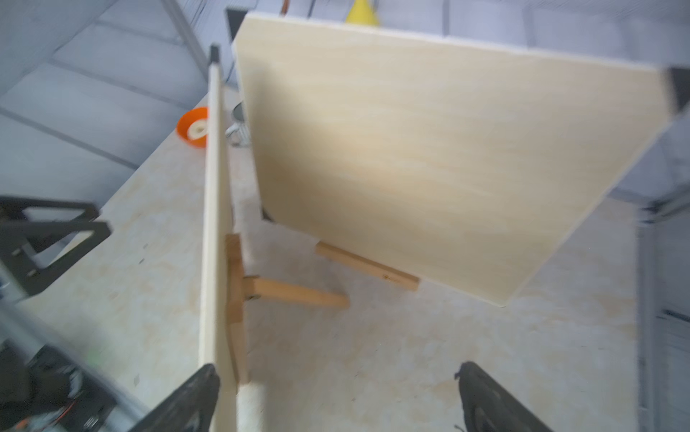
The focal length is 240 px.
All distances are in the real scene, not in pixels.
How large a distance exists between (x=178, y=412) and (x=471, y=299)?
0.45m

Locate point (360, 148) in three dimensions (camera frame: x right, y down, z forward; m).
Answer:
(0.025, -0.095, 0.307)

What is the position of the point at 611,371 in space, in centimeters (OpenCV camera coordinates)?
(41.6, 20.1, 36.8)

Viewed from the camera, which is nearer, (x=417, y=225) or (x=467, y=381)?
(x=467, y=381)

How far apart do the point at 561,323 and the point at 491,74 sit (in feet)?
1.32

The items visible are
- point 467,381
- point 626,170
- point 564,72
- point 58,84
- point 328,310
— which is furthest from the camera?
point 58,84

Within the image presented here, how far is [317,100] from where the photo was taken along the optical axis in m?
0.29

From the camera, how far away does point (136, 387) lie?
424 mm

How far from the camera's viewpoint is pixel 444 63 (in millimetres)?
221

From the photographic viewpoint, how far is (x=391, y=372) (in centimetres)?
39.4

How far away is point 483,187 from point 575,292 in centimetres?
31.7

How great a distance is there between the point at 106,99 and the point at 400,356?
844 millimetres

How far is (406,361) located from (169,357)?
0.42 m

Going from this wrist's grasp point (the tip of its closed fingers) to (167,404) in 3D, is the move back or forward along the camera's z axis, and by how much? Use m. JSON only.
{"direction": "back", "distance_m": 0.025}

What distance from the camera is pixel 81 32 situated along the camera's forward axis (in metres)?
0.52

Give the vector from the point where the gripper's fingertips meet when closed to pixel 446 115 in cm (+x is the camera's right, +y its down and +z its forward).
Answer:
(10.7, -15.9, 15.1)

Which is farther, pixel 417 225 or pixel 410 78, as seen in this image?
pixel 417 225

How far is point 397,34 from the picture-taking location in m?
0.22

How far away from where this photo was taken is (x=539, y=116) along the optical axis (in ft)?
0.71

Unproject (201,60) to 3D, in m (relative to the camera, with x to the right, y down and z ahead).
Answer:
(-0.410, -0.463, 0.709)

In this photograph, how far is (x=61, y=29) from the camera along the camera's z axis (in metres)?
0.50

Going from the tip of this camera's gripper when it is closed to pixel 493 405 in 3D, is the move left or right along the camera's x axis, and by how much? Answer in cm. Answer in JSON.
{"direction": "right", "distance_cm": 4.5}

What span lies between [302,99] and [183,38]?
0.63 metres

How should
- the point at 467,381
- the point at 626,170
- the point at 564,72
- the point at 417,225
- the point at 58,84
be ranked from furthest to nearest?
the point at 58,84, the point at 417,225, the point at 626,170, the point at 564,72, the point at 467,381

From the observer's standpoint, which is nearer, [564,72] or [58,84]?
[564,72]

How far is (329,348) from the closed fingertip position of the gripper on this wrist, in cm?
35.2

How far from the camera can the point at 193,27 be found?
2.217 feet
